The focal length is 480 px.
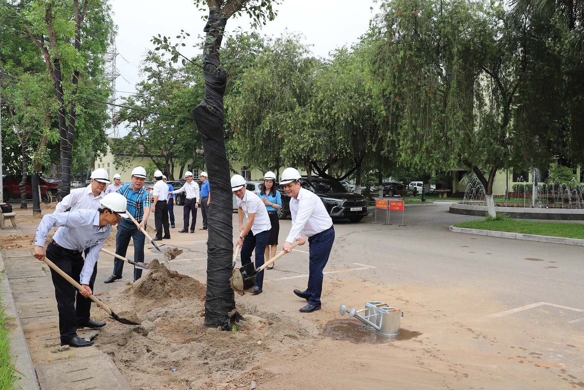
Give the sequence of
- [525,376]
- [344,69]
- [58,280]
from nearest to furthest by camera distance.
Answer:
[525,376], [58,280], [344,69]

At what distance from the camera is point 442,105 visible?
1525cm

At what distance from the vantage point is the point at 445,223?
18565 millimetres

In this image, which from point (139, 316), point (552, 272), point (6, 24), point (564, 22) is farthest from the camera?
point (6, 24)

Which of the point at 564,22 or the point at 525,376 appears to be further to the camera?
the point at 564,22

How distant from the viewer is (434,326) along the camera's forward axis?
560 centimetres

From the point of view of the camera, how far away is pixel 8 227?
54.6 feet

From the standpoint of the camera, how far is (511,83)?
15685mm

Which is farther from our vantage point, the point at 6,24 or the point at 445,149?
the point at 6,24

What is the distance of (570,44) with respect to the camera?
1508cm

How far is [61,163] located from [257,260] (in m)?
10.0

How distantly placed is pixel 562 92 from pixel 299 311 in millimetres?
13837

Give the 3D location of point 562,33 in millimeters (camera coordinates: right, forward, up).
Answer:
(8651, 15135, 5151)

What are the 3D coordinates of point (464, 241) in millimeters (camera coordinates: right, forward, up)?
(4848, 13375, -1304)

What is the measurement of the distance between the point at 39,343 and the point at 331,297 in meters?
3.77

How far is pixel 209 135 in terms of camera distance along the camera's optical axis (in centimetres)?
511

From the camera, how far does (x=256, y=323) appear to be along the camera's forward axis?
5.42m

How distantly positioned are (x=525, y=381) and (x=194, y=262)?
24.2 ft

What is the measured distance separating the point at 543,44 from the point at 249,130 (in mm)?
12494

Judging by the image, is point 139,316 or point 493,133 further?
point 493,133

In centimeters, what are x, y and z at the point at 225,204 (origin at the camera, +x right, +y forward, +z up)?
(-70, 520, -10)

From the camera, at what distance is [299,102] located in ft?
71.1

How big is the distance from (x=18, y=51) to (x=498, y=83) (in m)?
28.2
